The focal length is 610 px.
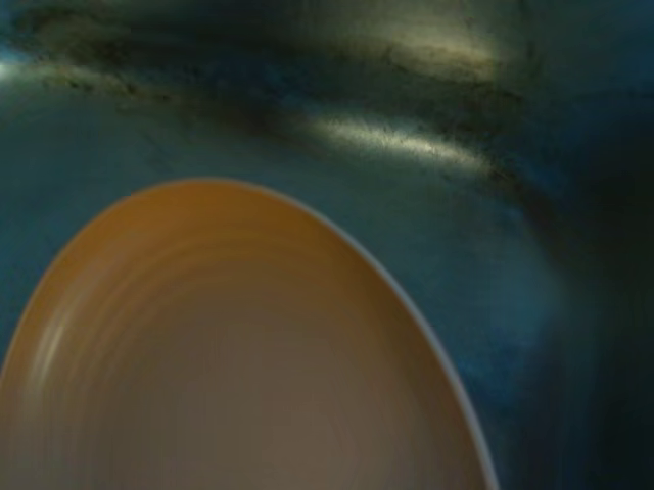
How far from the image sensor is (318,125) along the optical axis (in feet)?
1.091

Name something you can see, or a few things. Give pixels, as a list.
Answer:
- plate (236, 358)

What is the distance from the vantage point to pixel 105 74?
0.350 meters

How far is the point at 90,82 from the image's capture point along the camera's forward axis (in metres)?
0.351
